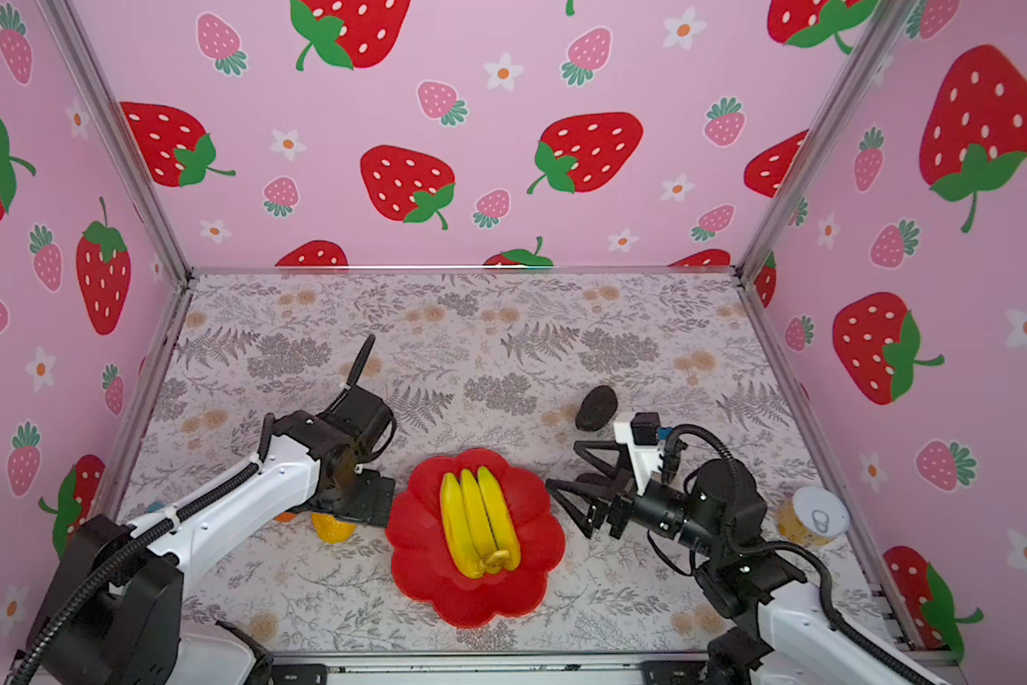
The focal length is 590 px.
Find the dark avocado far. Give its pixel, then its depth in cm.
(597, 406), 99.5 cm
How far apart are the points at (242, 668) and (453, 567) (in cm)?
31.2
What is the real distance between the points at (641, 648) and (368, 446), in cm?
46.3
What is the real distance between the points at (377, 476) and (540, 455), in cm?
31.6
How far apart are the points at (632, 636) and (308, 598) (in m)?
0.446
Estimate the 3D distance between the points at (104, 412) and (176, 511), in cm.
65.0
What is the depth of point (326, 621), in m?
0.818
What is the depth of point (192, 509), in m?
0.479
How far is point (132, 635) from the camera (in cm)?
41.7
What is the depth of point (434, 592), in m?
0.837
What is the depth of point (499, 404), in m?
1.041
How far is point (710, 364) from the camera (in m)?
1.094
